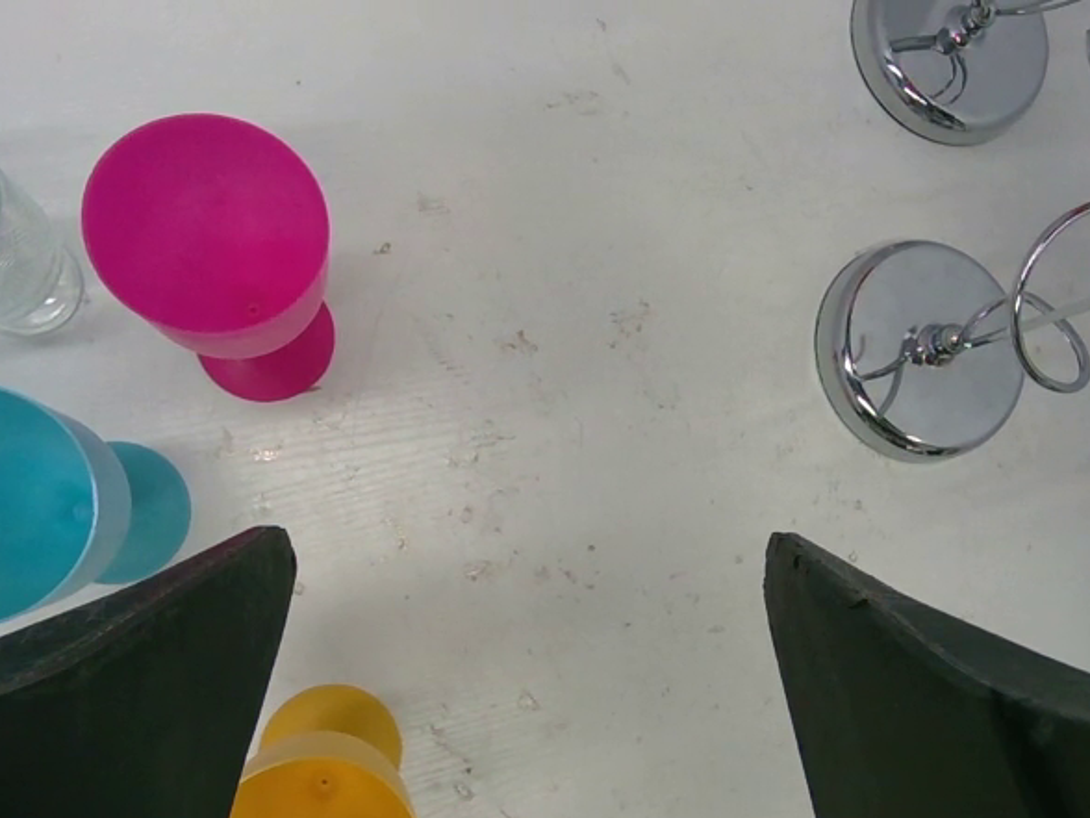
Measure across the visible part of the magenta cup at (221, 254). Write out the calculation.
Actual size ≈ 8.0 cm
Edges: (158, 329), (302, 161)
Apparent size = √((302 - 158)² + (329 - 161)²) = 221 px
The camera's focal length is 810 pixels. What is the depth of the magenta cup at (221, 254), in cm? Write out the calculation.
Distance = focal length · actual size / apparent size = 810 · 8.0 / 221 = 29.3 cm
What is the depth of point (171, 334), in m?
0.289
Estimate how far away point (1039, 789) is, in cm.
6.5
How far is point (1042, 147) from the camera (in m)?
0.577
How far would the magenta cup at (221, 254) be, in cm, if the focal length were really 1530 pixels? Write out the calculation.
Distance = focal length · actual size / apparent size = 1530 · 8.0 / 221 = 55.4 cm
